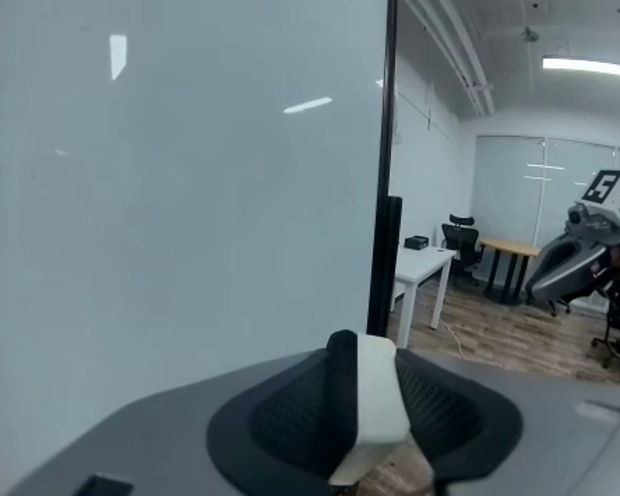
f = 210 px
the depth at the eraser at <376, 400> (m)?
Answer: 0.079 meters
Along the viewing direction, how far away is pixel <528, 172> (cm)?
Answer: 195.7 centimeters
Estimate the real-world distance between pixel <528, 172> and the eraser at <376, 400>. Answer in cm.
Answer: 380.6 centimeters
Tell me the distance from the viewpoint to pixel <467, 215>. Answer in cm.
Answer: 266.2 centimeters
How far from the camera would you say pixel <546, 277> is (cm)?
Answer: 14.8 centimeters
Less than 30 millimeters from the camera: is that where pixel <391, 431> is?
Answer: nope
